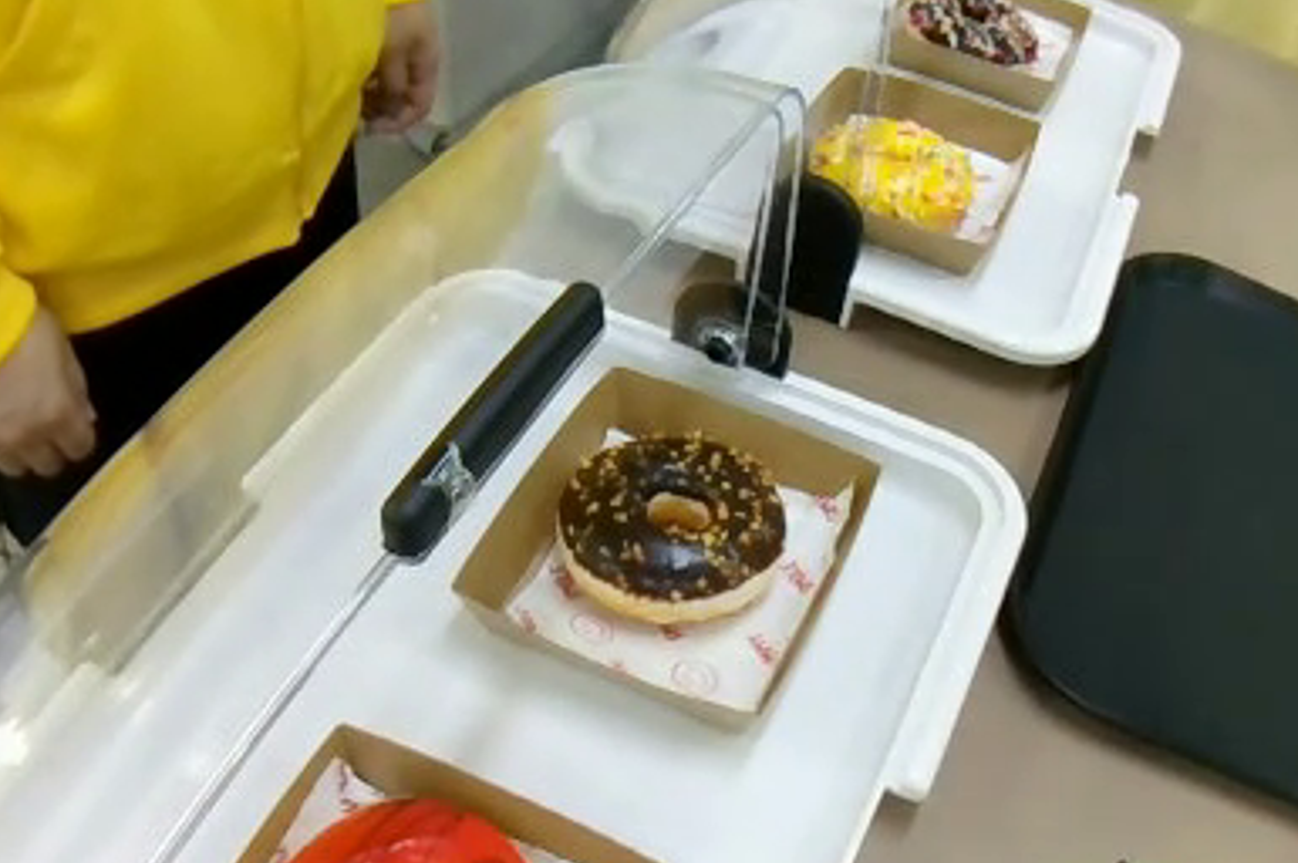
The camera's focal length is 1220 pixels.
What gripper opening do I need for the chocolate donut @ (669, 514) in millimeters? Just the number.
91
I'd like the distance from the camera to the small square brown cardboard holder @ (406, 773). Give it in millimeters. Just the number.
416
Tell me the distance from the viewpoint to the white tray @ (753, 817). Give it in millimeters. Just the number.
446
